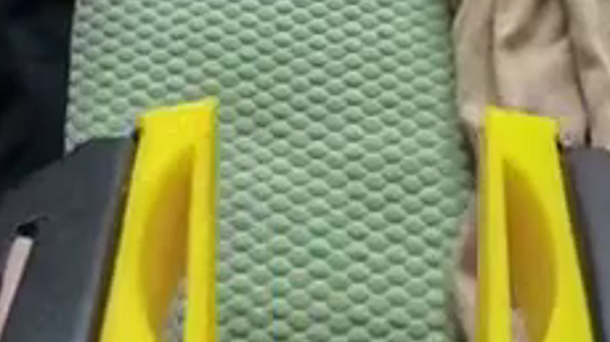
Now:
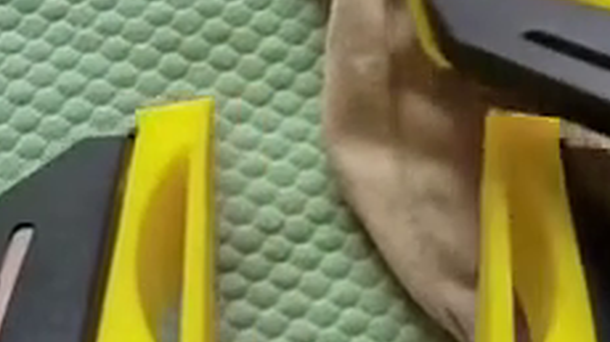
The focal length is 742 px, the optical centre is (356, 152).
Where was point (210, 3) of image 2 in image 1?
[393, 153]
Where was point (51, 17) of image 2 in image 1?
[276, 135]
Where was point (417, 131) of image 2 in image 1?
hidden
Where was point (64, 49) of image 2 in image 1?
[281, 160]
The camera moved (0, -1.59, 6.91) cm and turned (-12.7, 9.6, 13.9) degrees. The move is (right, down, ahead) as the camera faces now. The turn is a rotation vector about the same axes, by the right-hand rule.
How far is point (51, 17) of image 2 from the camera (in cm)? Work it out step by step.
In image 1: (276, 135)
Lens distortion: too large to triangulate
Depth ≈ 18.0 cm
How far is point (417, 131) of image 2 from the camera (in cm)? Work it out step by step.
In image 1: hidden, so can't triangulate
Depth ≈ 18.1 cm
